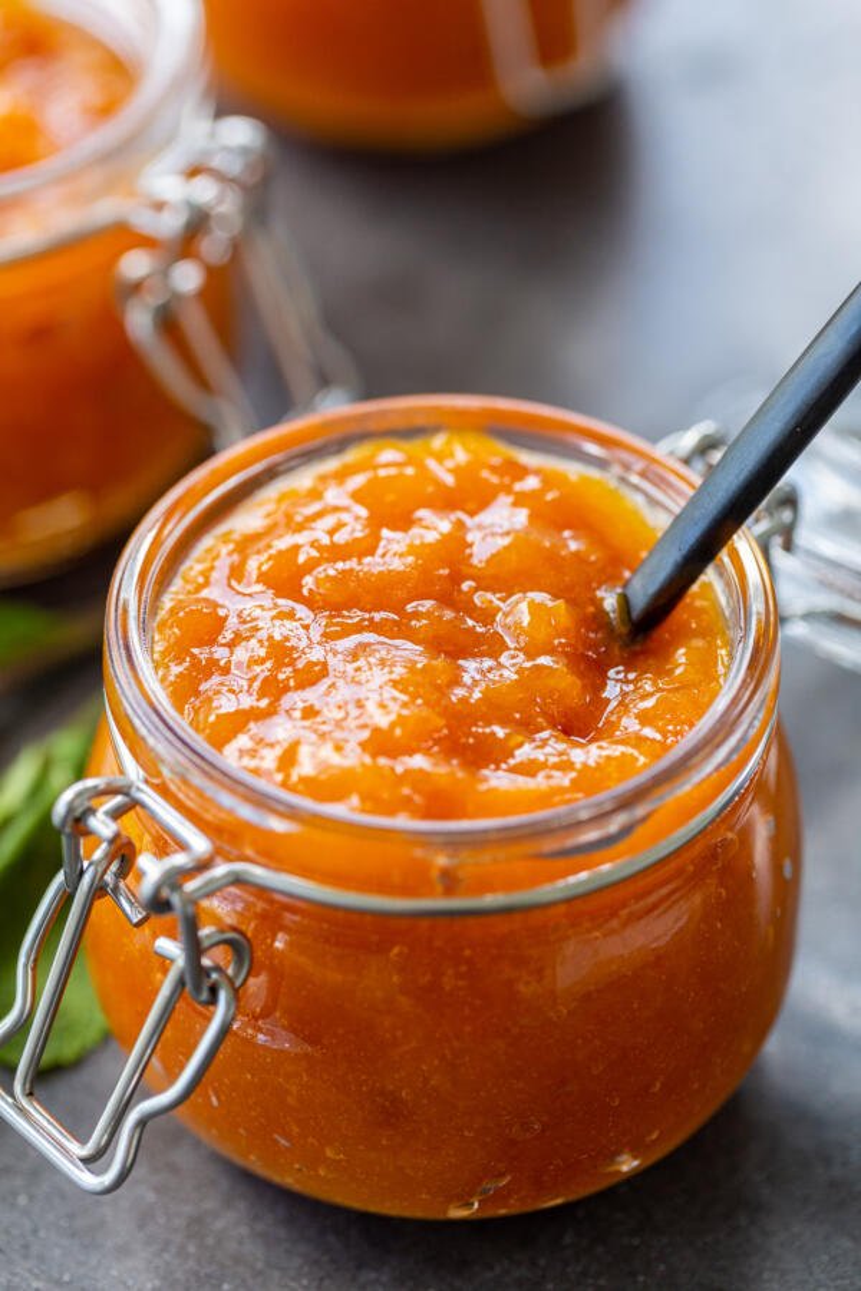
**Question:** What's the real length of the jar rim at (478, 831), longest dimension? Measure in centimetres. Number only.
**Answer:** 8.5

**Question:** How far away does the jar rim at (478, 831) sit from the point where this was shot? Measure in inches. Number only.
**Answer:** 13.0

